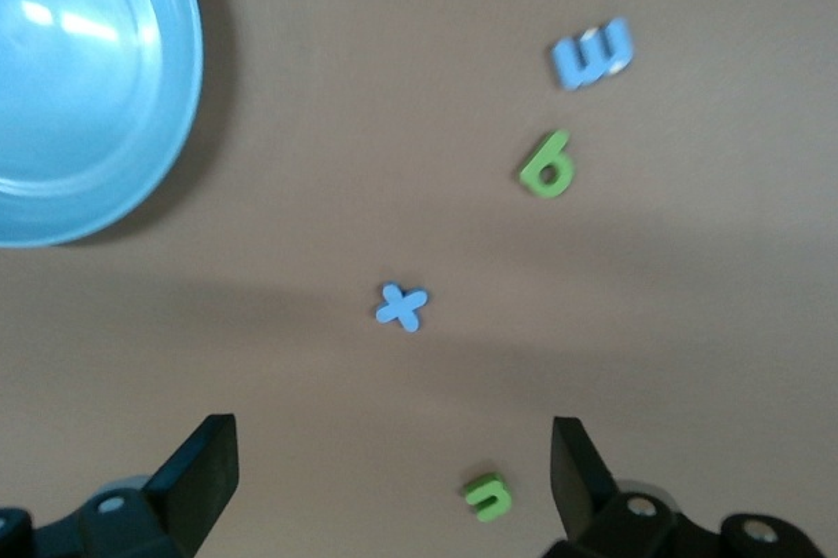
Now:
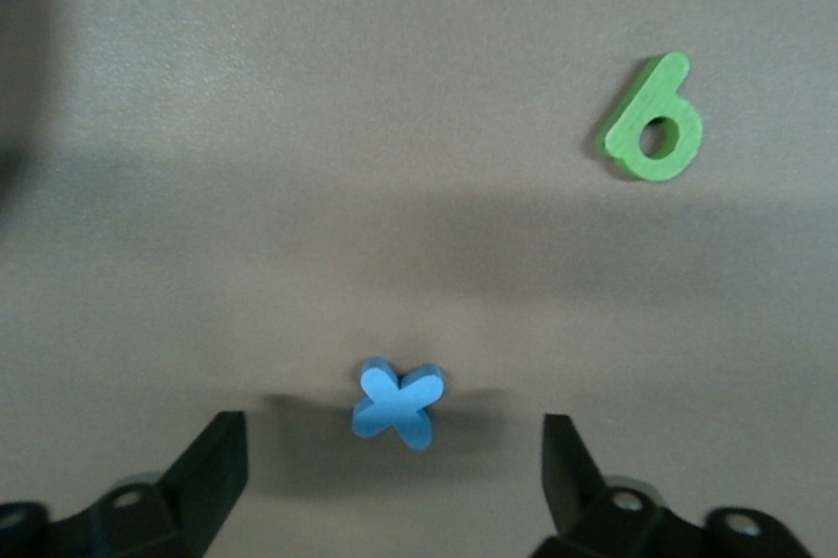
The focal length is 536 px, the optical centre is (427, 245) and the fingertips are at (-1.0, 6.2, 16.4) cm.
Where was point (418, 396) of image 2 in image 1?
[412, 302]
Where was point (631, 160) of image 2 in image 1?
[535, 185]
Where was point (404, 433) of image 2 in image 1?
[403, 321]
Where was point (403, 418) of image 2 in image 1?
[404, 313]
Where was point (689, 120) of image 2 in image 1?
[567, 166]
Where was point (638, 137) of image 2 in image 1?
[539, 173]
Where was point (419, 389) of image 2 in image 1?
[414, 298]
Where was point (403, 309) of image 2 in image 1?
[408, 255]
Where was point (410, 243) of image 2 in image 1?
[414, 220]
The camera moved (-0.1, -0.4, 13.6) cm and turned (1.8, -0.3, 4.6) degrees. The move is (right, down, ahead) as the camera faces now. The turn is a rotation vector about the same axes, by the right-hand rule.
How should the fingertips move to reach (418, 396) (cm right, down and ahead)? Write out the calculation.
Match in image 1: (412, 302)
Lens distortion: small
With the camera's turn undone = (412, 302) rotated by (-1.8, 0.3, -4.6) degrees = (420, 320)
Parallax in y = 320 − 396 = -76 px
Pixels from centre = 320 − 245 = 75 px
Depth = (focal length × move down − pixels from centre × move ahead) / parallax = (536 × (-0.4) − 75 × 13.6) / (-76) = (-214.4 − 1020) / (-76) = -1234.4 / (-76) = 16.2 cm
Right of the camera = (x − centre x) × depth / focal length = (418 − 427) × 16.2 / 536 = -0.3 cm
Down from the camera = (y − centre y) × depth / focal length = (396 − 245) × 16.2 / 536 = 4.6 cm
Offset = (right, down, depth) − fingertips = (-0.3, 4.6, 16.2) − (-1.0, 6.2, 16.4) = (0.7, -1.6, -0.2) cm
Would closing now pinch that exact spot? maybe
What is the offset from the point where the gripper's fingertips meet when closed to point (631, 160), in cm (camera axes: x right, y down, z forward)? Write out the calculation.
Match in image 1: (535, 185)
Lens distortion: small
With the camera's turn undone = (535, 185) rotated by (-1.8, 0.3, -4.6) degrees = (533, 193)
Parallax in x = 533 − 631 = -98 px
Pixels from centre = 533 − 427 = 106 px
Depth = (focal length × move right − pixels from centre × move ahead) / parallax = (536 × (-0.1) − 106 × 13.6) / (-98) = (-53.6 − 1441.6) / (-98) = -1495.2 / (-98) = 15.3 cm
Right of the camera = (x − centre x) × depth / focal length = (631 − 427) × 15.3 / 536 = 5.8 cm
Down from the camera = (y − centre y) × depth / focal length = (160 − 245) × 15.3 / 536 = -2.4 cm
Offset = (right, down, depth) − fingertips = (5.8, -2.4, 15.3) − (-1.0, 6.2, 16.4) = (6.8, -8.6, -1.1) cm
Would closing now pinch that exact spot? no
